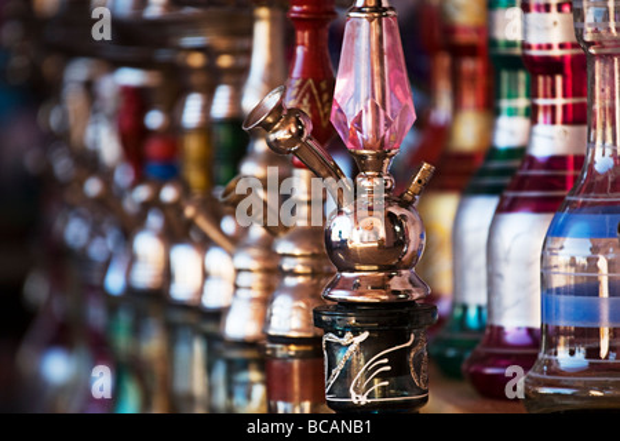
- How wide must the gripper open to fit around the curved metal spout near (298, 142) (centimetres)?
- 2.2 cm
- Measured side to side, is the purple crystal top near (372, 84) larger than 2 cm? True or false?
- true
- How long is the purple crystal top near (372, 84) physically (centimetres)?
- 6.9 cm
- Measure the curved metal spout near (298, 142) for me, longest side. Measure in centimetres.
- 6.9 cm
